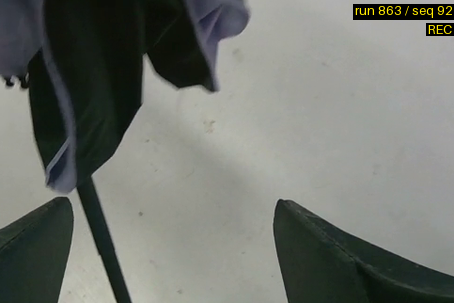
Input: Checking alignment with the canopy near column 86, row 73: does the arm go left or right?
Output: Relative to my fingers, the canopy near column 86, row 73 is on my left.
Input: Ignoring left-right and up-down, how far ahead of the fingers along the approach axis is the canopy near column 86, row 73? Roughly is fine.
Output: Along where the gripper points, the separation between its tips and the canopy near column 86, row 73 is 1cm.
